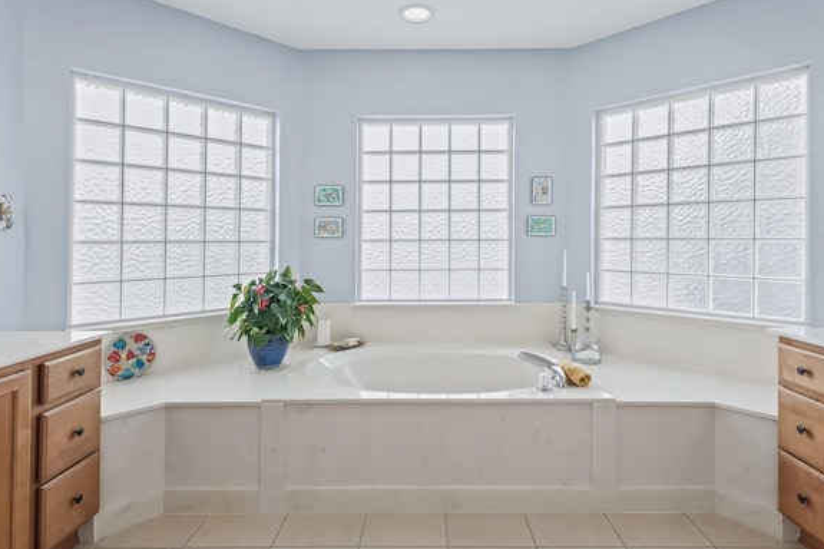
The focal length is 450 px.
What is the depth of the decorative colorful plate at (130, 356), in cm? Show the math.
Edges: (104, 356), (156, 356)
Real size ≈ 27.9 cm
Apparent size = 156 − 104 = 52 px
Depth = focal length × real size / apparent size = 450 × 27.9 / 52 = 241.4 cm
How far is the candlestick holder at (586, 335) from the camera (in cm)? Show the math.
Edges: (586, 299), (586, 364)
Real size ≈ 38.9 cm
Apparent size = 364 − 299 = 65 px
Depth = focal length × real size / apparent size = 450 × 38.9 / 65 = 269.3 cm
